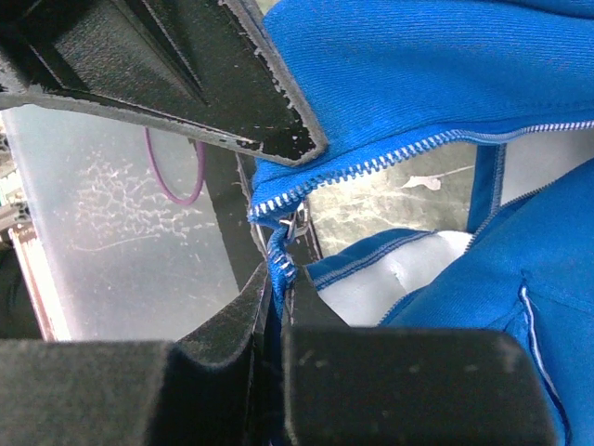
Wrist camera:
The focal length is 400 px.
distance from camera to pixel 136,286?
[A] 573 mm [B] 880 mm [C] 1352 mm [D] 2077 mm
A
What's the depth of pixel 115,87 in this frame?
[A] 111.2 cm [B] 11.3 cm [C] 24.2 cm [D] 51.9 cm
B
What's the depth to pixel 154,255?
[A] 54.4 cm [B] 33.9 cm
A
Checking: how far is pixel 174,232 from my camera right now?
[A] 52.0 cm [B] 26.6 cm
A
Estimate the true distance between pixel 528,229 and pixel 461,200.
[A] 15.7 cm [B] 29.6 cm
A
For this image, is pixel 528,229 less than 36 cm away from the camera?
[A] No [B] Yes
B
